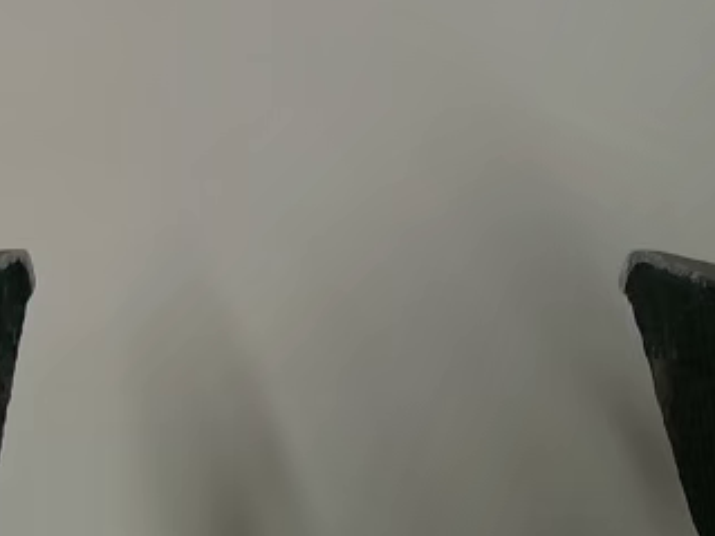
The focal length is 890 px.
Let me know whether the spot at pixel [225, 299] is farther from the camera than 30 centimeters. No
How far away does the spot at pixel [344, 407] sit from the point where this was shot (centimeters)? 17.2
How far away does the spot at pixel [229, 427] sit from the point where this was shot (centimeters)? 16.9
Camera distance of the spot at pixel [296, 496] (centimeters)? 16.4
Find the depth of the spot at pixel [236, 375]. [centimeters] 17.5
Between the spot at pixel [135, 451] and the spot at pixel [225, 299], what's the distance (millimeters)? 36
